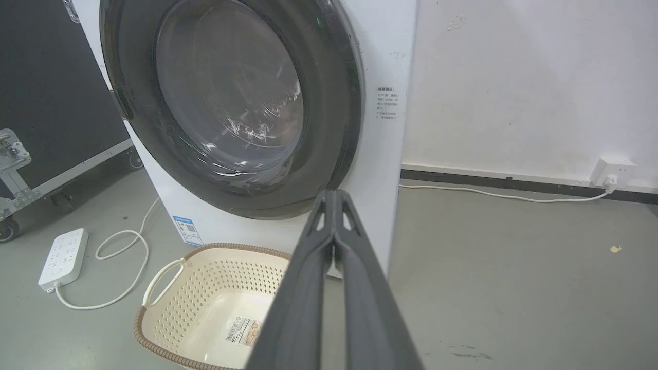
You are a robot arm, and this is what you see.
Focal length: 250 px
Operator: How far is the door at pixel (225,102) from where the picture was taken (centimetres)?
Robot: 50.2 centimeters.
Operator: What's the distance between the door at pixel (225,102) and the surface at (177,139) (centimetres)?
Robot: 13.1 centimeters.
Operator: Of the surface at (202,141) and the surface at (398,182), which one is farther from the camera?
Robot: The surface at (202,141).
